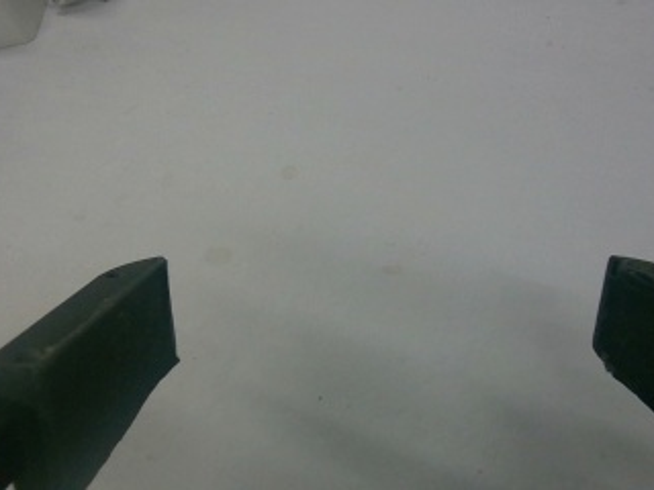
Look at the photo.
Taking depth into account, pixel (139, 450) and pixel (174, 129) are 13.4 centimetres apart.
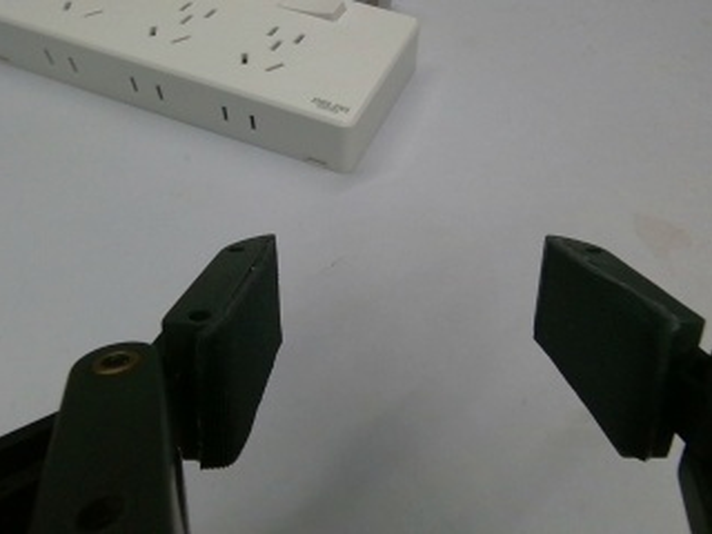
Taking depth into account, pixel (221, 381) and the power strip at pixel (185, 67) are 16.2 centimetres apart.
